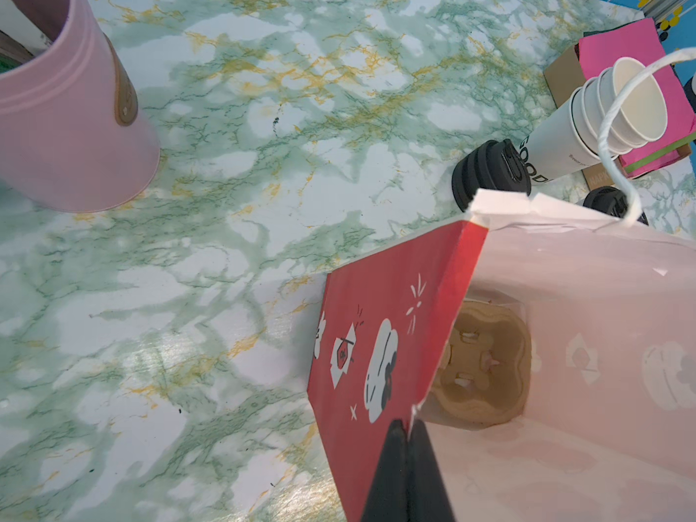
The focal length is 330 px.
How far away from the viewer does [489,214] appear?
0.308 ft

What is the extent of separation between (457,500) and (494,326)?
7.35 inches

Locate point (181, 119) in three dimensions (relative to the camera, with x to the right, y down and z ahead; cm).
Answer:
(-15.4, -12.8, 34.3)

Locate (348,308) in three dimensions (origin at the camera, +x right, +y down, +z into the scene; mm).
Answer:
(3, 26, 202)

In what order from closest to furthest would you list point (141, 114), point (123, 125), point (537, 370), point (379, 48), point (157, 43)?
point (123, 125), point (141, 114), point (537, 370), point (157, 43), point (379, 48)

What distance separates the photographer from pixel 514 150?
37.4cm

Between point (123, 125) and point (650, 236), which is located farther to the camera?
point (123, 125)

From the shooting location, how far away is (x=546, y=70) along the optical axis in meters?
0.472

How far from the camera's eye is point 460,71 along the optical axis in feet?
1.431

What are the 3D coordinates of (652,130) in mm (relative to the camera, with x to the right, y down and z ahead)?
(311, -124, 285)

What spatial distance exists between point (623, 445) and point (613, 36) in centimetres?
56.2

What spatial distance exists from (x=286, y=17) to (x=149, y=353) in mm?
352

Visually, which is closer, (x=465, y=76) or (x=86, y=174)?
(x=86, y=174)

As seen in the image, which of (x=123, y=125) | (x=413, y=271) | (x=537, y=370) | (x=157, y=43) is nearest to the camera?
(x=413, y=271)

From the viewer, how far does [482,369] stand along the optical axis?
0.349m

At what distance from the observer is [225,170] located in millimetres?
345

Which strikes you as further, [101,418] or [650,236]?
[101,418]

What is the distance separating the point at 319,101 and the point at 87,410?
0.330 m

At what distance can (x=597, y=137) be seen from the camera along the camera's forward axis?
31.0 centimetres

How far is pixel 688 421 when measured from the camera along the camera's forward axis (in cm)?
18.0

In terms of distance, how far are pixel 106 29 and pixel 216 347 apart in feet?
0.957

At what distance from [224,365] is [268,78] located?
275 millimetres

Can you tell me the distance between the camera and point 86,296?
1.004 ft
